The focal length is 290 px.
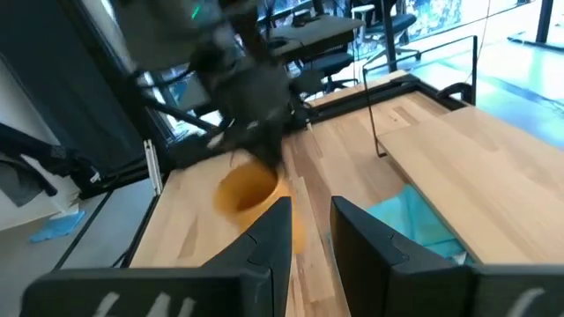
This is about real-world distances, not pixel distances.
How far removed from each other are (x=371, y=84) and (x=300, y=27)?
641 mm

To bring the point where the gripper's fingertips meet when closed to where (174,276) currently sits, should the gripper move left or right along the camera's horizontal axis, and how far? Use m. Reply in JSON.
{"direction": "left", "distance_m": 0.024}

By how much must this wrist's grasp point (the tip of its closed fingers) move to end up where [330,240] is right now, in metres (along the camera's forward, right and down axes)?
(0.340, 0.054, 0.109)

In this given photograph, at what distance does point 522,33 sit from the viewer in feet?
10.452

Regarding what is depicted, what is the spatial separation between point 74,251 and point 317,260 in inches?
98.33

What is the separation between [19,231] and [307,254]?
11.605 ft

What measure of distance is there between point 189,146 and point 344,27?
2.551ft

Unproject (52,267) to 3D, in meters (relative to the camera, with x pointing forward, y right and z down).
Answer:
(2.089, -1.753, 0.795)

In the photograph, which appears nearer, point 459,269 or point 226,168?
point 459,269

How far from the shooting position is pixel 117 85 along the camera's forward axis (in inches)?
27.29

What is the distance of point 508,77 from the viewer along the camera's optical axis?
2.549m

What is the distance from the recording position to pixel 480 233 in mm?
334

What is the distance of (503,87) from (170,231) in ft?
9.612

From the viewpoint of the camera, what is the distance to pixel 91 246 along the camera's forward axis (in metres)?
2.166

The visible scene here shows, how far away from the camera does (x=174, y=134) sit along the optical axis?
814 millimetres

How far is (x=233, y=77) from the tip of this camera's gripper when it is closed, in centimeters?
20.6

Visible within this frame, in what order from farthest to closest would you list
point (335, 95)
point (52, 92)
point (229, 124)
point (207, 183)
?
point (52, 92) > point (335, 95) > point (207, 183) > point (229, 124)

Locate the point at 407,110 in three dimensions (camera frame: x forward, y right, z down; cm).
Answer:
(71.8, 30.0, -12.5)

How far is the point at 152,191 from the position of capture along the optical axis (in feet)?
2.476

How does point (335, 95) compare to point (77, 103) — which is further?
point (77, 103)

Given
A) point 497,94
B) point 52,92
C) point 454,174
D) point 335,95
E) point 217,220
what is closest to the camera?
point 454,174

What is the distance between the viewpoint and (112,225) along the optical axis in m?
2.310

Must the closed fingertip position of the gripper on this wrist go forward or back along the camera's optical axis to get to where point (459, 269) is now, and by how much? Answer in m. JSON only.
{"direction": "back", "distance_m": 0.070}

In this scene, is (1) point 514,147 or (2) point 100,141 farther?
(2) point 100,141

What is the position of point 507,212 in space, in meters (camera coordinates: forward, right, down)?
(0.344, 0.266, 0.064)

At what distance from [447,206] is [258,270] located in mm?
393

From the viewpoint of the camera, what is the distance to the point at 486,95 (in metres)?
2.436
